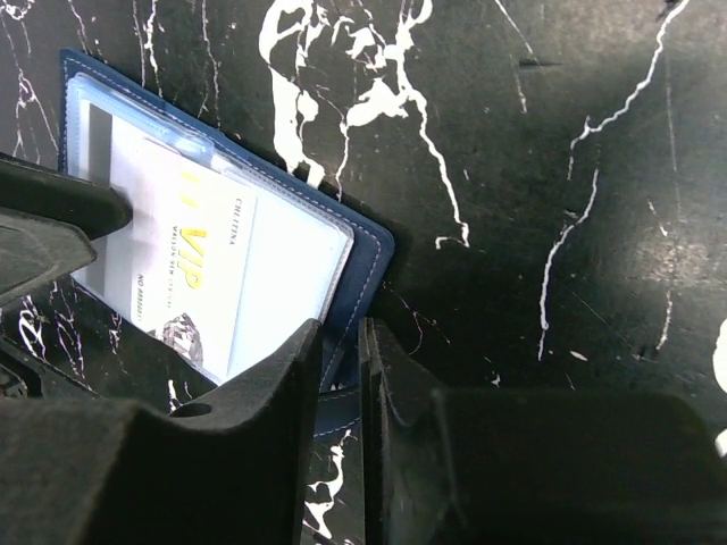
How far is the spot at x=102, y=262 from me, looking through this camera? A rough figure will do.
~0.20 meters
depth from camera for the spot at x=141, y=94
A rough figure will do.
~0.16 meters
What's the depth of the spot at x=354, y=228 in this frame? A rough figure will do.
~0.14 meters
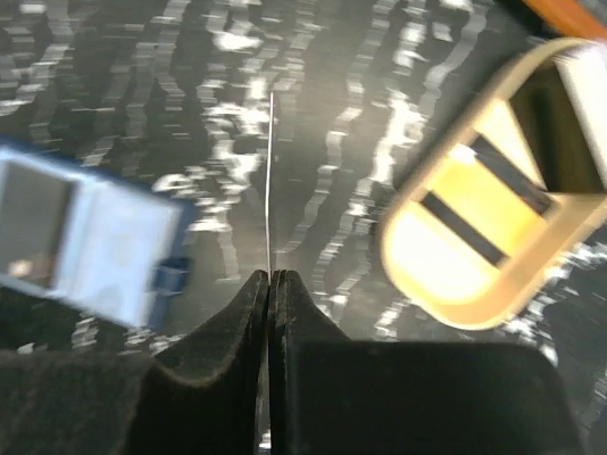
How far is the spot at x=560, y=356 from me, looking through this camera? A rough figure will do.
~0.35 meters
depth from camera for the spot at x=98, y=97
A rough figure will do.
~0.31 meters
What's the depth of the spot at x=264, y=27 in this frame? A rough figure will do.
~0.30 meters
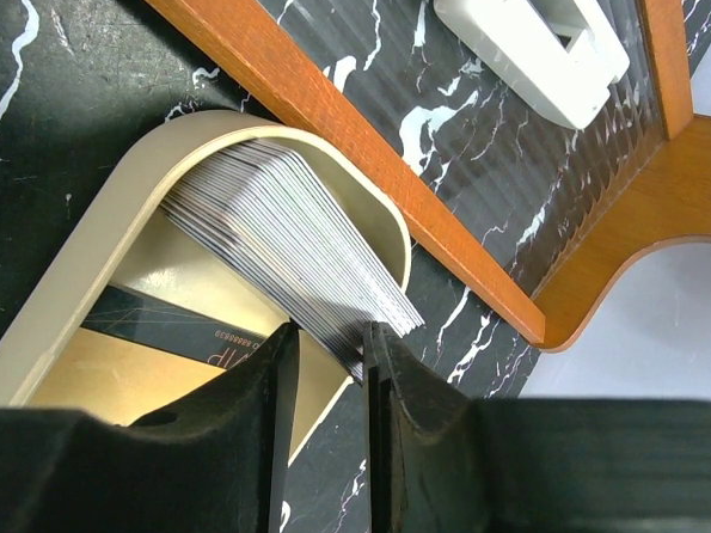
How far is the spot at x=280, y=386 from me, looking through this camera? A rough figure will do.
~0.10 meters
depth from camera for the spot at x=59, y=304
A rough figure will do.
~0.12 meters
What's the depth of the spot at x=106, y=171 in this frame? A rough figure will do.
~0.14 meters
